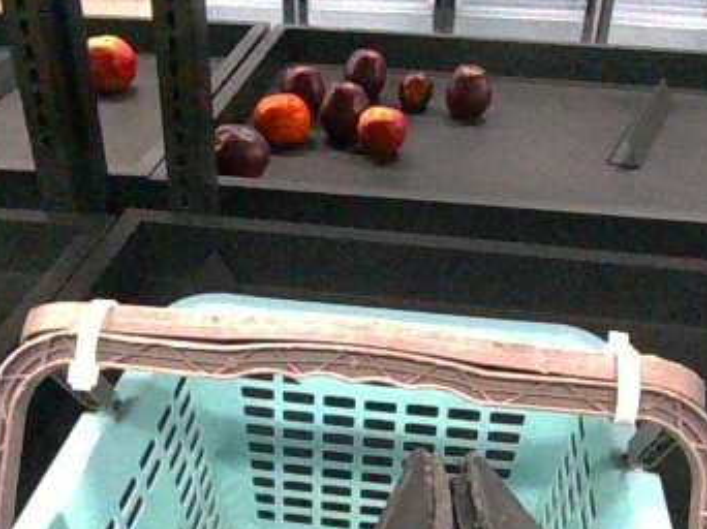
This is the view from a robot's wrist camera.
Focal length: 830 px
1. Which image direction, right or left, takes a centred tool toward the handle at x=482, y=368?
Right
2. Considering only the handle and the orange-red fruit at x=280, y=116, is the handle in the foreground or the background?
The foreground
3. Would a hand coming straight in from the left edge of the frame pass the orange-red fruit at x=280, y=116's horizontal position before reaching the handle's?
Yes
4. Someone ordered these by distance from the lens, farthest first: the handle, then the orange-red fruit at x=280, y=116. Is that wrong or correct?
Wrong
